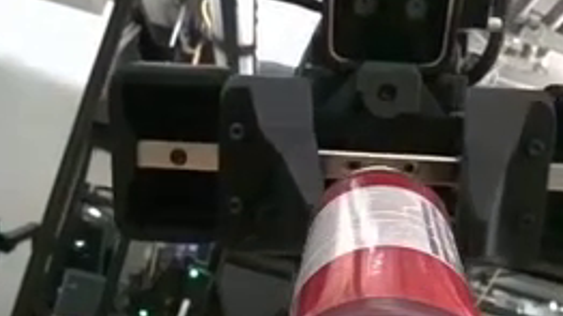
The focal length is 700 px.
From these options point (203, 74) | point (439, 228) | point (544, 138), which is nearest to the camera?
point (439, 228)

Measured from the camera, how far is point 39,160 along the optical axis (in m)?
3.646

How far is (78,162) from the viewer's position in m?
2.397

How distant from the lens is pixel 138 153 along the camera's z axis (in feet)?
0.793

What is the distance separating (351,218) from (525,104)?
11.2 cm

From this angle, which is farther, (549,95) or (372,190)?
(549,95)

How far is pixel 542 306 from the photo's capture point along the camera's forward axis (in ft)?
14.712

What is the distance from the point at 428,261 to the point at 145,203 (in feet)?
0.512

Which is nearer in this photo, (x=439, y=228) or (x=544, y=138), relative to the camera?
(x=439, y=228)

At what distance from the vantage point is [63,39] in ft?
12.634

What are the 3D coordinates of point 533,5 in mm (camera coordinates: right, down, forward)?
(1281, -766, 3562)

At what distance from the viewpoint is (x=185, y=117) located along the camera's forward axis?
0.798 feet

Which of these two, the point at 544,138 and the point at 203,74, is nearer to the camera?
the point at 544,138

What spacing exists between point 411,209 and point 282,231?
0.075 meters

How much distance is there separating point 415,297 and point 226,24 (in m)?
3.258

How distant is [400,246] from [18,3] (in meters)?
4.098

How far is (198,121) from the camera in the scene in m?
0.244

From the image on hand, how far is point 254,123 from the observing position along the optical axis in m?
0.215

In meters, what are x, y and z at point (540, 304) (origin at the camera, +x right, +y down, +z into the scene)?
(1.733, 0.971, 4.492)

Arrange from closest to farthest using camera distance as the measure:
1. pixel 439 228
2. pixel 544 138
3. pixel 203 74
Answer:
pixel 439 228 < pixel 544 138 < pixel 203 74

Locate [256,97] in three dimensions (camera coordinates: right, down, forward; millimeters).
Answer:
(-7, -18, 218)

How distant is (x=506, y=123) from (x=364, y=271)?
125mm

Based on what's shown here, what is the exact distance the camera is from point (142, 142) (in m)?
0.242
